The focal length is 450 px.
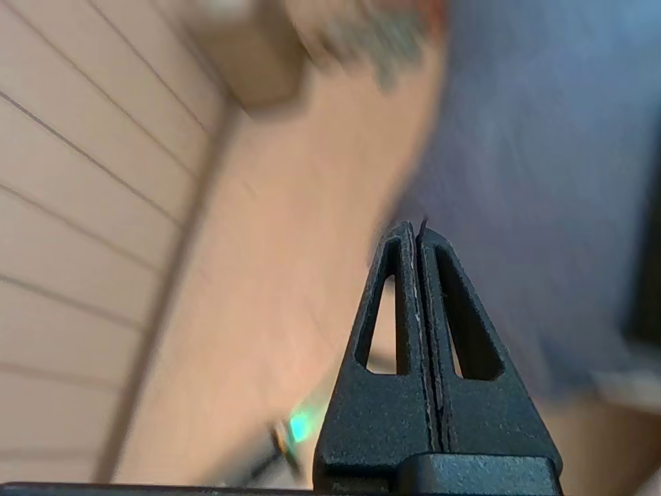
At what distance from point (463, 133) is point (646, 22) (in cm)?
13.1

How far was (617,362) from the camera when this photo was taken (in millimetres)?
303

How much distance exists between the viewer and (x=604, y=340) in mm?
298

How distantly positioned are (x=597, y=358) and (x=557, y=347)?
2.9cm

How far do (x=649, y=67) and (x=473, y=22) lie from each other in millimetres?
131

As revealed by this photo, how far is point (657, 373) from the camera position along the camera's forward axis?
28.7 centimetres

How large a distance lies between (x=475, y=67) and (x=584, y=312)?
0.631 feet

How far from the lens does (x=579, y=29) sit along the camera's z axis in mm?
284

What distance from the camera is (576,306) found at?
0.968 ft

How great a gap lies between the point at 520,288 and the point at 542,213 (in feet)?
0.191

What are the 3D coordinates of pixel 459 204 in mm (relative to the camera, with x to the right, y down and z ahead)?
(93, -31, 318)

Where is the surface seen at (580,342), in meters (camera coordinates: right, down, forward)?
(0.181, 0.069, 0.307)

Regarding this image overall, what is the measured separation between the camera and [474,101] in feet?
1.034

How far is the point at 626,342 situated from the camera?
29.0cm

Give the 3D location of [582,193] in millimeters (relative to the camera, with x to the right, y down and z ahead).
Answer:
(160, -35, 272)

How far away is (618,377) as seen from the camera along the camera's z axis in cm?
29.9

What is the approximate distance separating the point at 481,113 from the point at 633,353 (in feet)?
0.656

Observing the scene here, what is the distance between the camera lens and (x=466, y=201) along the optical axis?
313 millimetres
